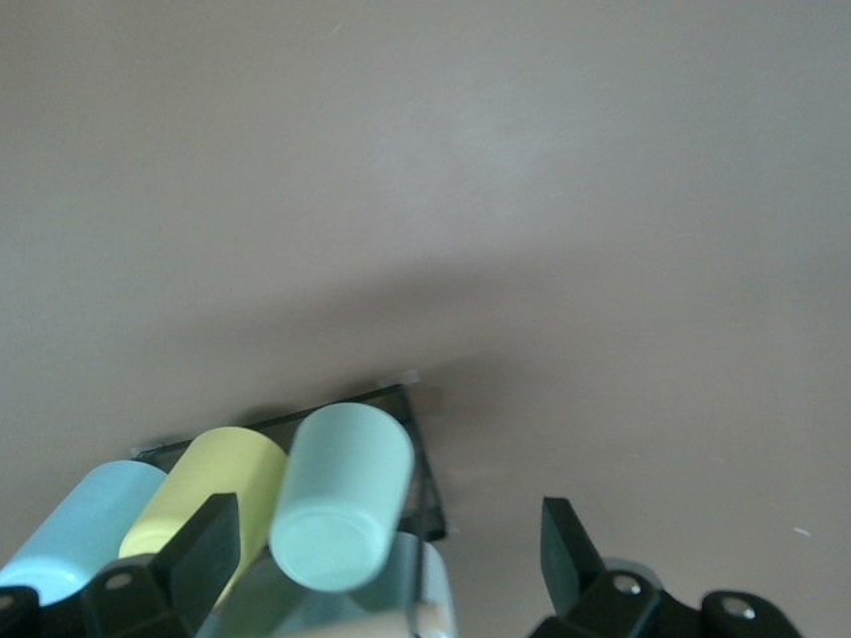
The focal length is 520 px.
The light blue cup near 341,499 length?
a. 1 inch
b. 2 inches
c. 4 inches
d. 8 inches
c
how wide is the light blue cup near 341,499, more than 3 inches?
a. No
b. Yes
a
